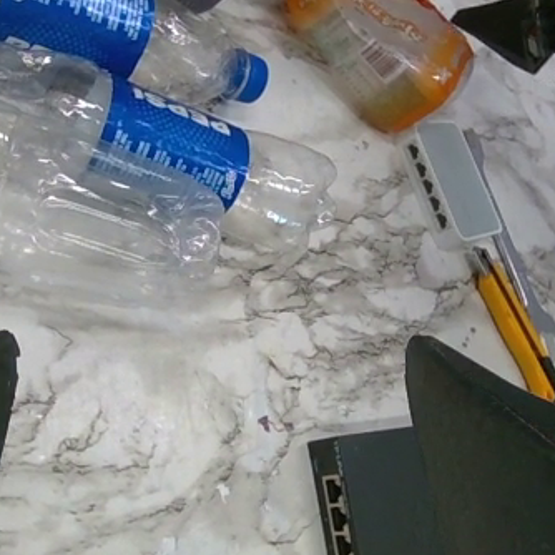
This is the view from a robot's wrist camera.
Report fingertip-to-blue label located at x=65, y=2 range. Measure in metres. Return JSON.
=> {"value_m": 0.227}
